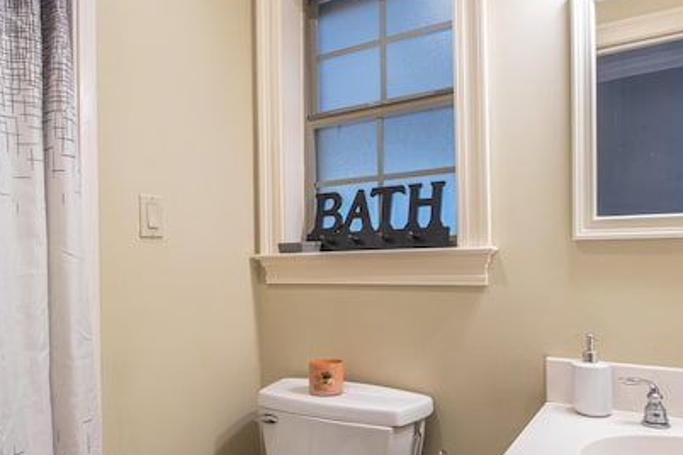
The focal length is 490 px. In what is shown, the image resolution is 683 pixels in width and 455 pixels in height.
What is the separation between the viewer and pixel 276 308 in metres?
1.59

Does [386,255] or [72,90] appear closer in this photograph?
[72,90]

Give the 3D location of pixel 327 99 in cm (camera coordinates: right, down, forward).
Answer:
(-5, -44, 175)

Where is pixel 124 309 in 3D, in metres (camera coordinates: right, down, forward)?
(-0.54, 0.21, 1.22)

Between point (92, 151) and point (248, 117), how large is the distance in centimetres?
56

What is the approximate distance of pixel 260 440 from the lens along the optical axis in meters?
1.57

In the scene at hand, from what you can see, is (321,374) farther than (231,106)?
No

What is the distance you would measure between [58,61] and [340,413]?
1.01 m

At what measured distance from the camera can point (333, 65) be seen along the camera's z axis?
1.75 metres

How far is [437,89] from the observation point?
1.49 meters

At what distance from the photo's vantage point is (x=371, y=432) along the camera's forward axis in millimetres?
1157

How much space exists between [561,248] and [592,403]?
360 millimetres

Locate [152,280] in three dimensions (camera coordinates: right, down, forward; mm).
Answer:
(-495, 146, 1288)

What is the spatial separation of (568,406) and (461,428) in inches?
11.7

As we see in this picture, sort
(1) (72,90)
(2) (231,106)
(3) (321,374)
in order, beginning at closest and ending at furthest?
(1) (72,90) < (3) (321,374) < (2) (231,106)

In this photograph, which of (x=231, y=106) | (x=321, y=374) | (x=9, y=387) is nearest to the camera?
(x=9, y=387)

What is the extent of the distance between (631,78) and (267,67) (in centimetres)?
106

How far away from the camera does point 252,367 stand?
157 centimetres

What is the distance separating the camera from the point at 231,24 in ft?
5.26

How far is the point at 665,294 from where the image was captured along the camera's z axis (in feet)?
3.36

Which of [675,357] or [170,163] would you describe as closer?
[675,357]

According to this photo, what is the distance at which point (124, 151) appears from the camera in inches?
49.5

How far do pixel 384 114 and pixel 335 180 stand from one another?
278 mm
